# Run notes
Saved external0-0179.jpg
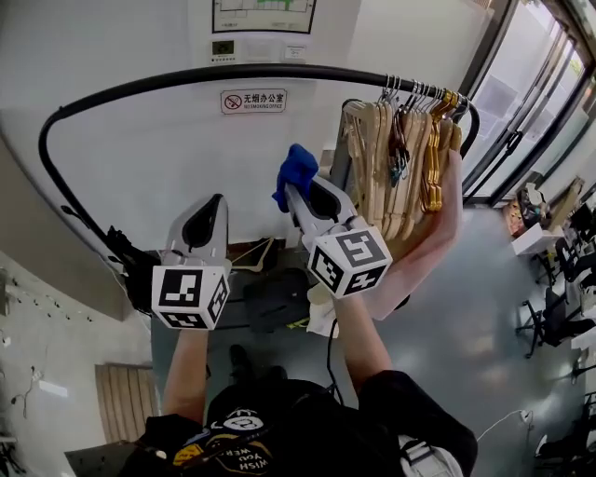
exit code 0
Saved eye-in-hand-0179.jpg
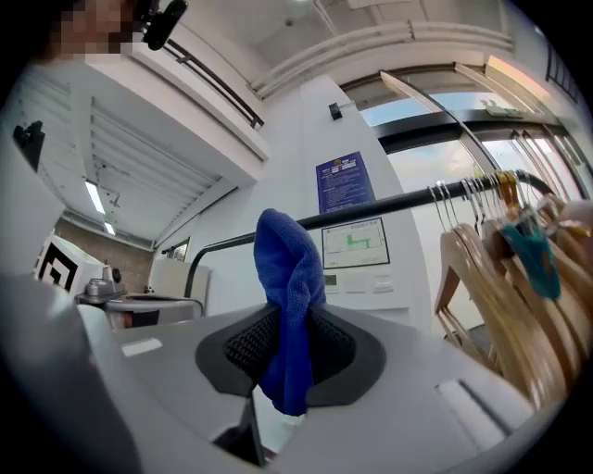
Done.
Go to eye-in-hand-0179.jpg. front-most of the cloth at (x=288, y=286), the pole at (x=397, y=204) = The cloth.
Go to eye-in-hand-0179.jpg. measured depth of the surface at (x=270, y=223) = 113 mm.
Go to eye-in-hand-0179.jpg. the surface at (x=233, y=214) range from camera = 1303 mm.
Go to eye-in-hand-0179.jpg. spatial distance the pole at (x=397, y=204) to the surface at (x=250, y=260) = 937 mm.
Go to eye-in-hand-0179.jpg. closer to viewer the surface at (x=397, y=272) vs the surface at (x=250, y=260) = The surface at (x=397, y=272).
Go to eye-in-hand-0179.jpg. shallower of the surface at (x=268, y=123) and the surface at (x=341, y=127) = The surface at (x=341, y=127).
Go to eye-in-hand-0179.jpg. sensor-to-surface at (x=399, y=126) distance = 885 mm.
